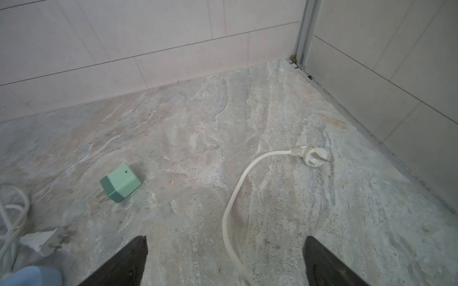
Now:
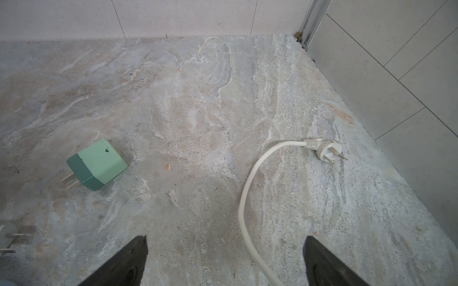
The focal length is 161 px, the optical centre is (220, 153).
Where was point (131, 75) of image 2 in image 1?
[149, 115]
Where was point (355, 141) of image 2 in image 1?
[348, 144]
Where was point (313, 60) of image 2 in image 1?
[309, 76]
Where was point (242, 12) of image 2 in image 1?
[237, 51]
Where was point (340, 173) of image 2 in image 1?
[330, 176]
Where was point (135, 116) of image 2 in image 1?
[150, 145]
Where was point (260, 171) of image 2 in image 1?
[248, 180]
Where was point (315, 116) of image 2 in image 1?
[305, 127]
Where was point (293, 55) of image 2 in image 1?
[285, 76]
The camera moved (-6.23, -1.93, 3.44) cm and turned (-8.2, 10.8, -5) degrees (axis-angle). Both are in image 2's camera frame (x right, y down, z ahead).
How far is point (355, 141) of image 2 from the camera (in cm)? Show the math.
Match in image 1: (348, 144)
Lens distortion: small
Without the rotation = (348, 144) rotated by (8.2, -10.8, 5) degrees = (307, 132)
Parallax in x = 307 - 355 = -48 px
Pixels from centre = 307 - 220 = 87 px
Depth = (focal length · move right - pixels from centre · move ahead) / parallax = (161 · (-6.23) - 87 · 3.44) / (-48) = (-1003.03 - 299.28) / (-48) = -1302.31 / (-48) = 27.1 cm
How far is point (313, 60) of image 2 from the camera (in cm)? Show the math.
Match in image 1: (309, 76)
Lens distortion: small, but non-square pixels can throw off triangulation
Depth ≈ 44.6 cm
